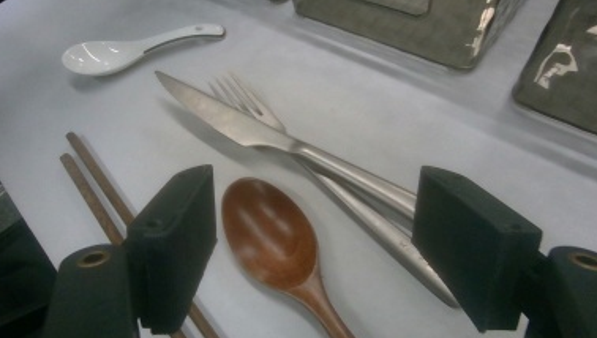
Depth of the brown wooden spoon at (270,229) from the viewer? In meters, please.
0.175 m
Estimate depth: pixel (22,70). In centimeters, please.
31.0 cm
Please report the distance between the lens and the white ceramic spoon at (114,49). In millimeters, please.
283 mm
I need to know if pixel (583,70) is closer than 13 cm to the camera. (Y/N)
N
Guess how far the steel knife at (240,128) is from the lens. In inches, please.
8.3 in
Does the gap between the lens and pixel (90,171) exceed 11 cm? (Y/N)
Y
